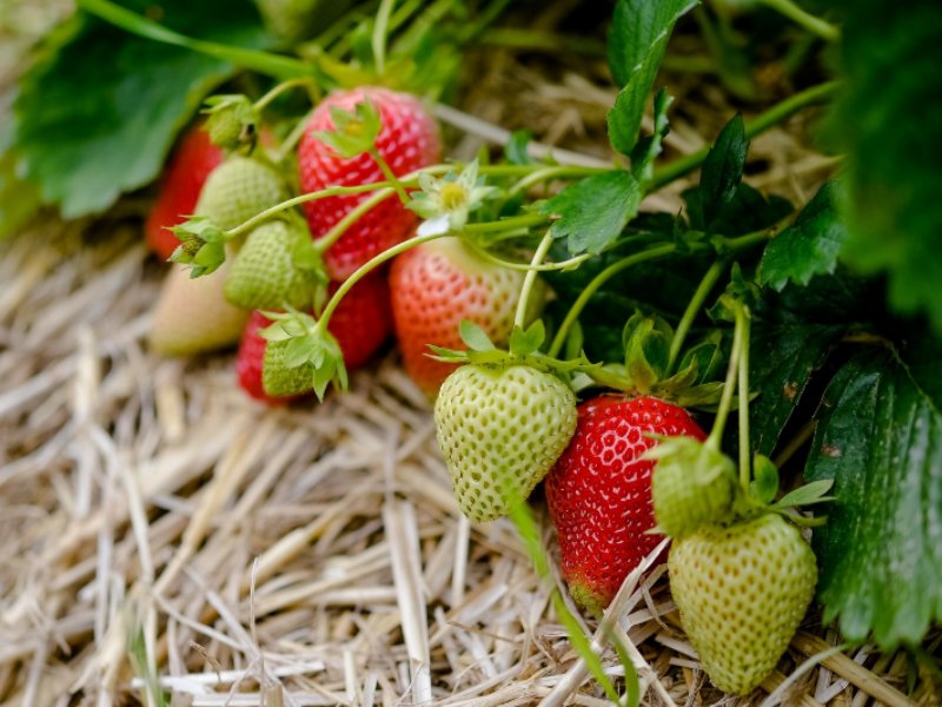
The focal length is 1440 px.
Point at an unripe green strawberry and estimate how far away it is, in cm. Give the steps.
Pixel: (743, 596)
Edges: (727, 691), (755, 519)
Apparent span = √((755 - 727)² + (691 - 519)²) = 174 px
Real span ≈ 3.2 cm
Depth = focal length · real span / apparent span = 1440 · 3.2 / 174 = 26.5 cm
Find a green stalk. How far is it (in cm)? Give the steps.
Pixel: (751, 131)
Edges: (650, 185), (836, 81)
Apparent span = √((836 - 650)² + (185 - 81)²) = 213 px
Real span ≈ 4.8 cm
Depth = focal length · real span / apparent span = 1440 · 4.8 / 213 = 32.5 cm
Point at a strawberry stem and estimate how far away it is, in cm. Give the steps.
Pixel: (745, 397)
Edges: (743, 305), (745, 489)
Apparent span = √((745 - 743)² + (489 - 305)²) = 184 px
Real span ≈ 3.4 cm
Depth = focal length · real span / apparent span = 1440 · 3.4 / 184 = 26.6 cm
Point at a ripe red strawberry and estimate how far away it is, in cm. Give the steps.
Pixel: (610, 491)
Edges: (582, 605), (636, 397)
Apparent span = √((636 - 582)² + (605 - 397)²) = 215 px
Real span ≈ 4.3 cm
Depth = focal length · real span / apparent span = 1440 · 4.3 / 215 = 28.8 cm
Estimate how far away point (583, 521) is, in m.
0.291
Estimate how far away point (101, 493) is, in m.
0.376
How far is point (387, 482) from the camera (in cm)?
35.2
